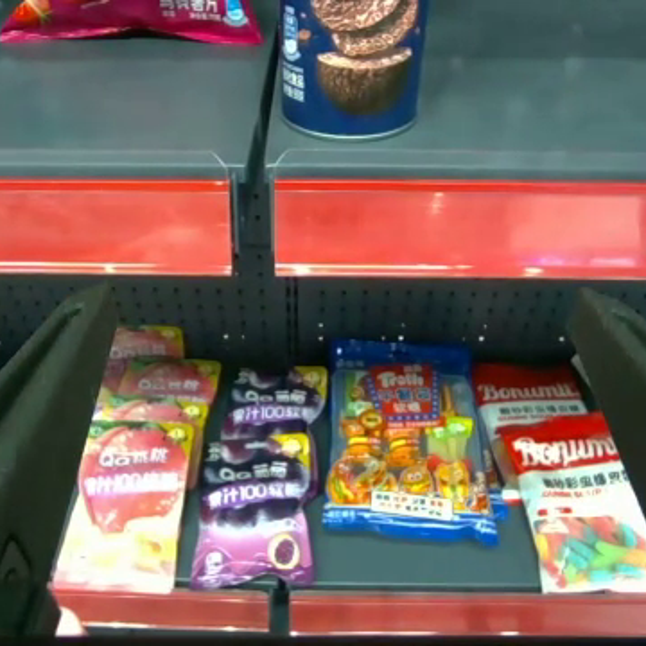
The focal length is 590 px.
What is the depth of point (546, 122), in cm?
27.7
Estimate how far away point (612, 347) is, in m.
0.11
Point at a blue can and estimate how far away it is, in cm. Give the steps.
Pixel: (352, 38)
Edge pixels: (280, 69), (420, 69)
Size in pixels = 420 − 280 = 140 px
Actual size ≈ 6.1 cm
Depth = focal length × actual size / size in pixels = 590 × 6.1 / 140 = 25.7 cm
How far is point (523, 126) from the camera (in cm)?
27.5
